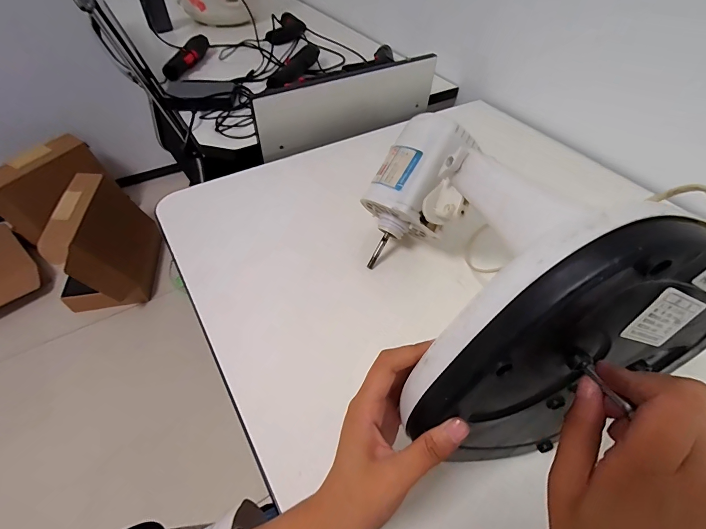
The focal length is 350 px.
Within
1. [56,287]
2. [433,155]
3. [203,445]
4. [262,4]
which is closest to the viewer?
[433,155]

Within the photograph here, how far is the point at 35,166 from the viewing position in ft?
3.975

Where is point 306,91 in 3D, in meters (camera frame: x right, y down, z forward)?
(-0.083, -0.311, 0.630)

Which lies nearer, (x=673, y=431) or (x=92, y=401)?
(x=673, y=431)

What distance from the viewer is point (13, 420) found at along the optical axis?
3.723ft

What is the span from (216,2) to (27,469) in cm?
158.0

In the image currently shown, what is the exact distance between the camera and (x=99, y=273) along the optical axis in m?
1.133

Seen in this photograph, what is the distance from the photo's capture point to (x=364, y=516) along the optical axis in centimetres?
21.0

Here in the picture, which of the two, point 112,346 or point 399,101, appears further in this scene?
point 112,346

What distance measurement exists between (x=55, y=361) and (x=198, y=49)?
109.1 cm

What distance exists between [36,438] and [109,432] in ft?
0.668

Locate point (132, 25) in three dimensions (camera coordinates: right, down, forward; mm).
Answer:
(-595, -646, 947)

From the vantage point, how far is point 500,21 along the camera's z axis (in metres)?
0.715

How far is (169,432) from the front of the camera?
1373 millimetres

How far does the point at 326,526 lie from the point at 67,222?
3.839 ft

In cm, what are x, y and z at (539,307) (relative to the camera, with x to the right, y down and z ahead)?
(9.1, 2.1, 17.1)

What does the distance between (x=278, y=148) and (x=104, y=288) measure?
0.911 meters

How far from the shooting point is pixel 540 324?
6.86 inches

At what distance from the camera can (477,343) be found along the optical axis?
0.634 feet

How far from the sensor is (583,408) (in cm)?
18.6

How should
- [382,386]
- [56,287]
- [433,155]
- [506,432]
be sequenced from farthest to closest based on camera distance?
[56,287]
[433,155]
[506,432]
[382,386]

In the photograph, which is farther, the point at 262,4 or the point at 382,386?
the point at 262,4

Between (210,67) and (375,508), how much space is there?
98.3 cm
